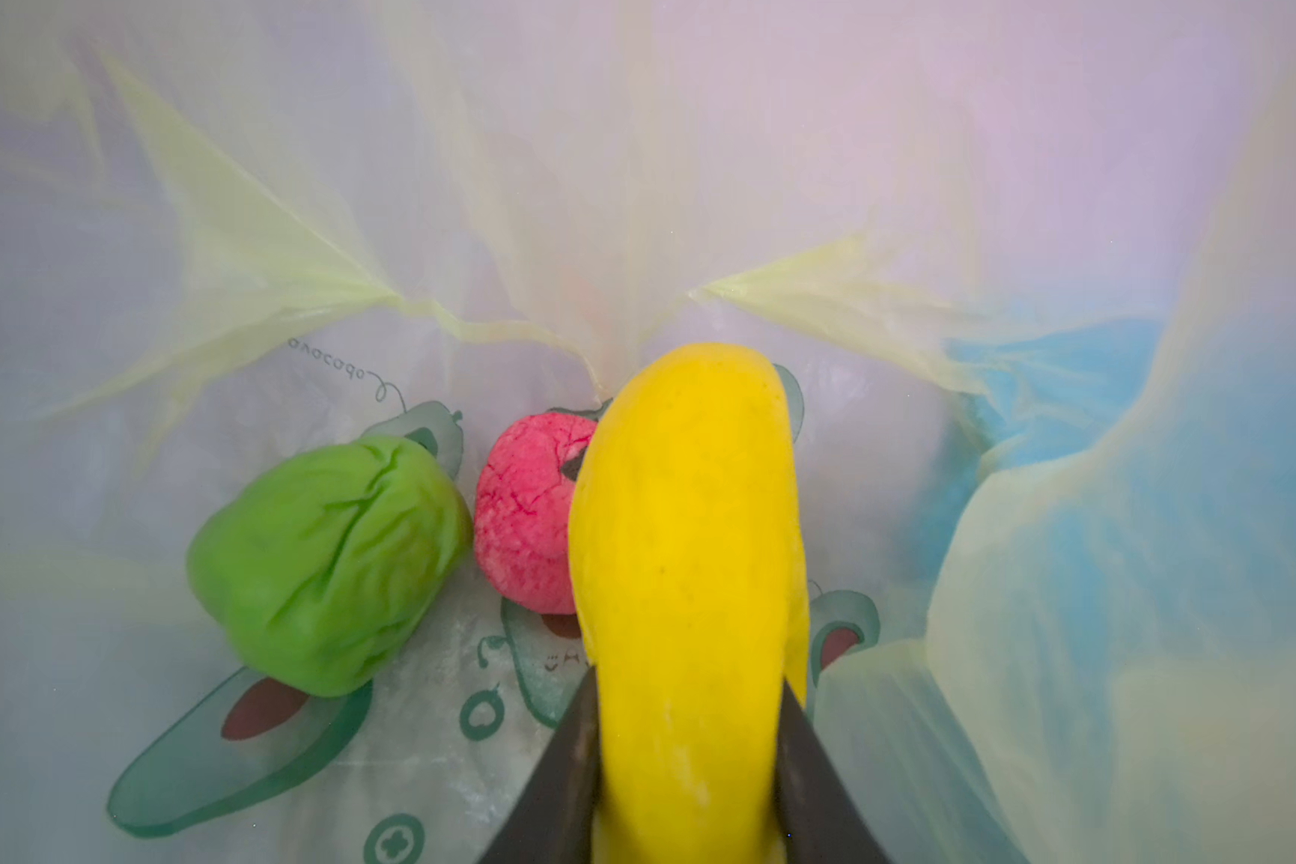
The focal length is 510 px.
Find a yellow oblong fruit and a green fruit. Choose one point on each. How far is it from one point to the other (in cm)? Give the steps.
Yellow oblong fruit: pixel (687, 550), depth ~ 7.6 cm
Green fruit: pixel (318, 566), depth ~ 14.3 cm
Gap across the image ~ 10.6 cm
Depth gap = 14.3 - 7.6 = 6.7 cm
Distance = sqrt(gap across the image**2 + depth gap**2) = sqrt(10.6**2 + 6.7**2) = 12.5 cm
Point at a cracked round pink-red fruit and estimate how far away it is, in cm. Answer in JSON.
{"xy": [533, 466], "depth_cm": 17.7}
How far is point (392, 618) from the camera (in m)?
0.157
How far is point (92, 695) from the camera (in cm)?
16.5
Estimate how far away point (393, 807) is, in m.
0.163
